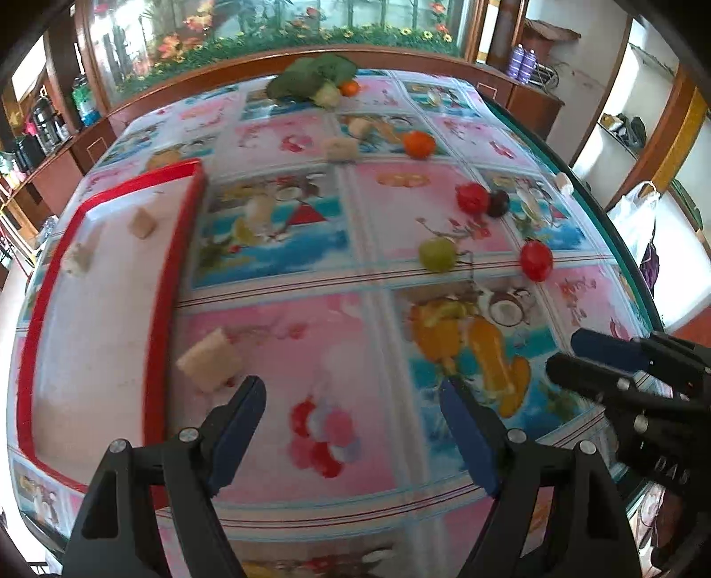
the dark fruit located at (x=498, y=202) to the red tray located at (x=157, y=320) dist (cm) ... 28
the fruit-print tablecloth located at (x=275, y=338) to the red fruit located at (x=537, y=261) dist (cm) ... 20
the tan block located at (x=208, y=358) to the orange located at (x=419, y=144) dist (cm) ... 27
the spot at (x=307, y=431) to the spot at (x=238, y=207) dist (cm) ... 19
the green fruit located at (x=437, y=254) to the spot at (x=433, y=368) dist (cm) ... 8
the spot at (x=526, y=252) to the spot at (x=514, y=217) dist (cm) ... 7
